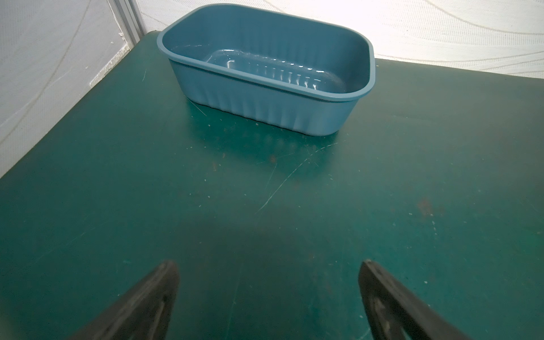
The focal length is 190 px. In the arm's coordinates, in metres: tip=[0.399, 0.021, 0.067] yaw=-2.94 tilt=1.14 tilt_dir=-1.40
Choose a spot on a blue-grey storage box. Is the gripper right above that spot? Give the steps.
Blue-grey storage box: pixel (282, 70)
Going straight down, the gripper lands at: (264, 289)
Gap right in the picture: about 0.025 m
Gap up in the picture: about 0.288 m
Picture right, in the arm's axes = (cos(yaw), sin(yaw)) = (cos(-2.94), sin(-2.94)) = (-0.980, -0.200)
Picture up, in the arm's axes = (-sin(yaw), cos(yaw)) = (0.200, -0.980)
Move = gap right * picture right + gap up * picture up = 0.025 * (-0.980, -0.200) + 0.288 * (0.200, -0.980) = (0.033, -0.287) m
New position = tip + move = (0.399, 0.021) + (0.033, -0.287) = (0.432, -0.266) m
Distance to move = sqrt(0.033^2 + (-0.287)^2) = 0.289 m
Lined up (within 0.02 m)? 0.289 >= 0.02, so no
